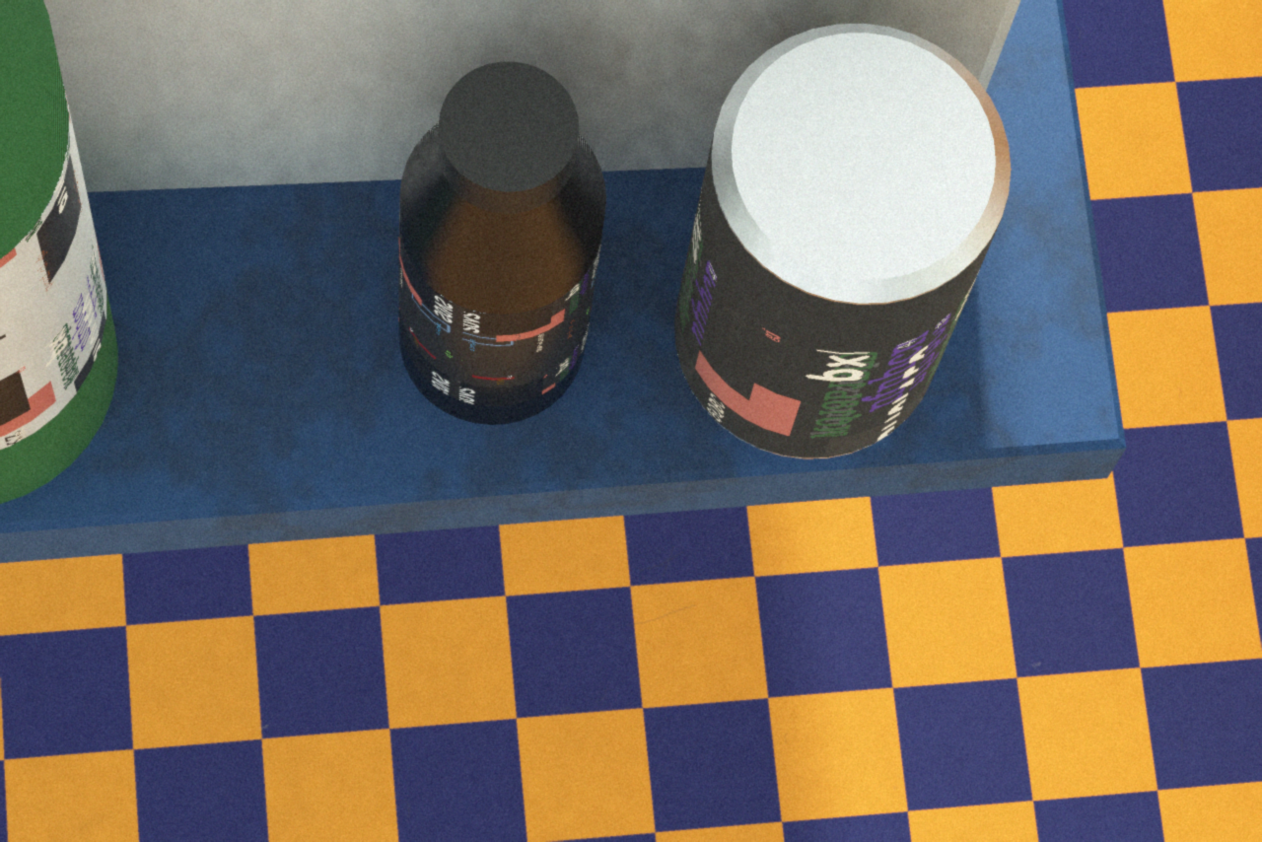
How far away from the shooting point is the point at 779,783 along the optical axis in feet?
5.516

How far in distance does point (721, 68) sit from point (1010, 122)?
0.102 meters

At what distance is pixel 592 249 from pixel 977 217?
0.087 m

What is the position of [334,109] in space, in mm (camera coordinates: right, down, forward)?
(-71, -74, 902)

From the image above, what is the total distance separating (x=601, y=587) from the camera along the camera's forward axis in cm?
170.4

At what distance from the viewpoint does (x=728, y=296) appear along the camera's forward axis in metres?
0.855

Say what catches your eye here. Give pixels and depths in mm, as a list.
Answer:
- can [837,237]: 819 mm

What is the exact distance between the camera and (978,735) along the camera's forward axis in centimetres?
169.3

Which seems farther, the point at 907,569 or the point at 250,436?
the point at 907,569

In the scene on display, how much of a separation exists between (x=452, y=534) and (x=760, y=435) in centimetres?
79.9

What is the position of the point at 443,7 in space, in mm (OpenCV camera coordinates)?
(-42, -93, 849)

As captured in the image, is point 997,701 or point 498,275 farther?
point 997,701

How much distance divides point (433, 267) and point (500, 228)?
0.025 meters

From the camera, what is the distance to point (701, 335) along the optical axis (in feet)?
2.934

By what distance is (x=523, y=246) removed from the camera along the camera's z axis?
0.827m

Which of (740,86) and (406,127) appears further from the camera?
(406,127)

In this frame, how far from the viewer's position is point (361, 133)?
917 millimetres

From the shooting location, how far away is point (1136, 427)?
5.717 ft
